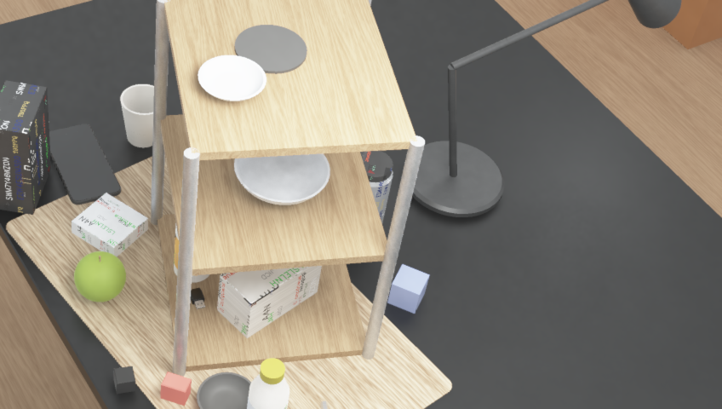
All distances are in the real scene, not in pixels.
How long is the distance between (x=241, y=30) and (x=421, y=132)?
0.593 metres

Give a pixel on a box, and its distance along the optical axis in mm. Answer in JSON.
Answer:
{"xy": [23, 146], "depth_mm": 1766}

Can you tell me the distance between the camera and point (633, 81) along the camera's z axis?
3.366m

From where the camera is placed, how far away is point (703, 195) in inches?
121.93

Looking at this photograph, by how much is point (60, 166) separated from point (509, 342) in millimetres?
719

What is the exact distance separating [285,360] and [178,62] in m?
0.455

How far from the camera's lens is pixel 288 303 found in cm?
177.6

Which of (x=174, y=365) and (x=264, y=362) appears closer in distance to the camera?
(x=264, y=362)

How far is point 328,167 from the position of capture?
1.671 metres

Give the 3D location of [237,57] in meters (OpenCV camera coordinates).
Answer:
(-0.146, -0.174, 1.516)

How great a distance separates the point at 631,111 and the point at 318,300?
169.0 cm

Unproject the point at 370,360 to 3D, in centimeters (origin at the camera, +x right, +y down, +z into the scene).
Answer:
(1.4, 21.5, 176.8)

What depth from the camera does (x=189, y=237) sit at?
1.505 metres

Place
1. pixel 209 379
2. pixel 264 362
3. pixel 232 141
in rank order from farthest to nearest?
pixel 209 379
pixel 264 362
pixel 232 141

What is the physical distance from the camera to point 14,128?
175.1cm

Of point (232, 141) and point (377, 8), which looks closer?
point (232, 141)

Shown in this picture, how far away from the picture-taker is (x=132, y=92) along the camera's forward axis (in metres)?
1.975

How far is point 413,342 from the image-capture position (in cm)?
180.2

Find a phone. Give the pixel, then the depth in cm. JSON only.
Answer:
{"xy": [82, 164], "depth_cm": 193.7}
